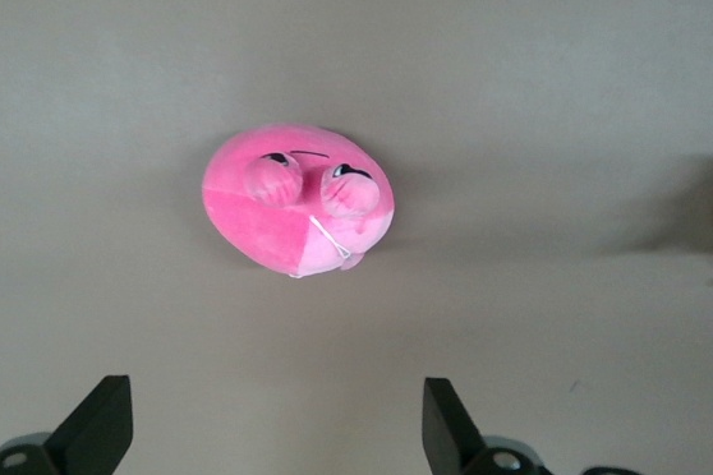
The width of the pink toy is 0.169 metres.
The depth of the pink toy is 0.387 metres.
